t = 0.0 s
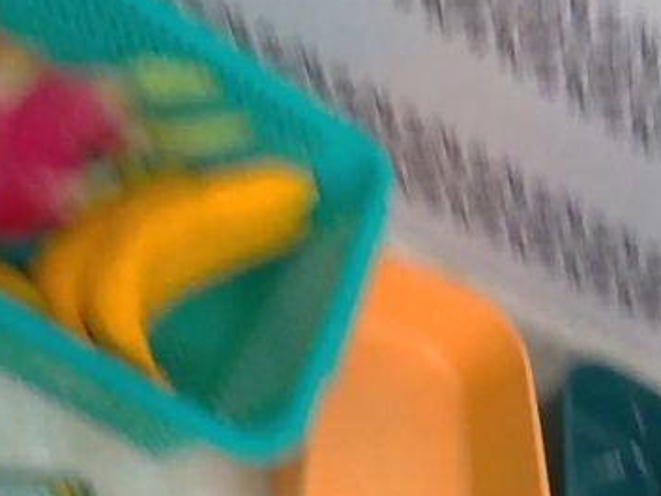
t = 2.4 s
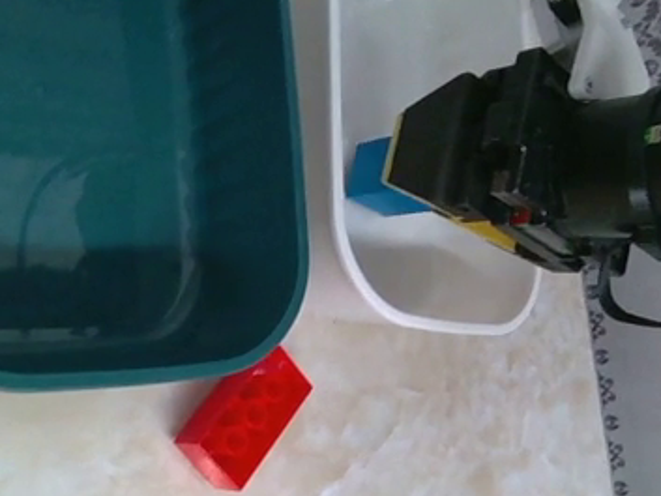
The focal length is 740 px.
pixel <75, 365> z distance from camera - 9.8 in.
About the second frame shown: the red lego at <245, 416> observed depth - 12.6 in.
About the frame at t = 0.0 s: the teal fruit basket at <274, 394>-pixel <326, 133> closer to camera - The teal fruit basket at <274, 394>.
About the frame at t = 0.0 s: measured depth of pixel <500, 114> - 21.7 in.
